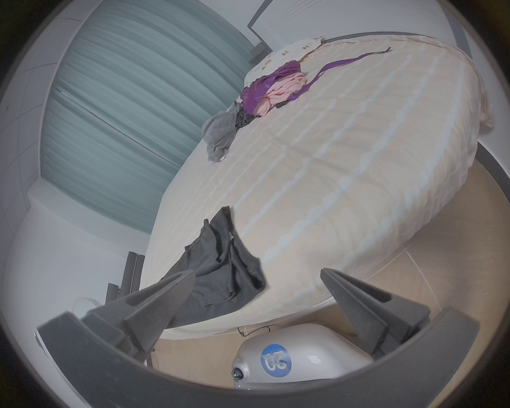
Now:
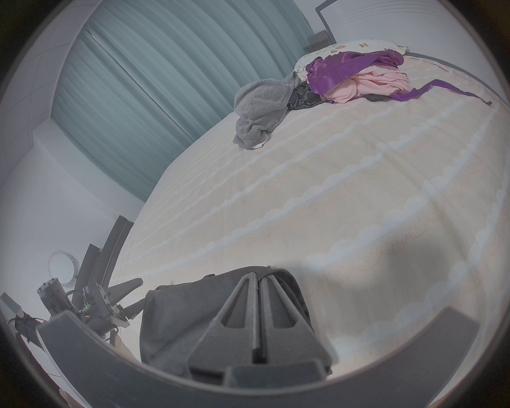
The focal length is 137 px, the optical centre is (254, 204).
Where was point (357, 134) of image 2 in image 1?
[264, 135]
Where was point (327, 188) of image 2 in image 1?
[248, 167]
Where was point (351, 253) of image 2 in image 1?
[255, 186]
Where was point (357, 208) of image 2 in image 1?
[257, 170]
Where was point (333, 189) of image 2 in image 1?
[250, 167]
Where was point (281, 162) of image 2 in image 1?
[232, 163]
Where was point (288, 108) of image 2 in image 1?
[237, 128]
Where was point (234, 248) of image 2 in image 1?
[217, 209]
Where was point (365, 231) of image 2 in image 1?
[259, 177]
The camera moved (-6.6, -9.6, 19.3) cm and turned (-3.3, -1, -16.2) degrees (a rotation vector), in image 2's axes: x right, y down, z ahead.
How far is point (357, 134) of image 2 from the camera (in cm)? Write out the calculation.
Match in image 1: (264, 135)
Lens distortion: too large to triangulate
Estimated depth ≈ 16.8 cm
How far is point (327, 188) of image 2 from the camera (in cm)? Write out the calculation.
Match in image 1: (248, 167)
Lens distortion: too large to triangulate
Estimated depth ≈ 15.3 cm
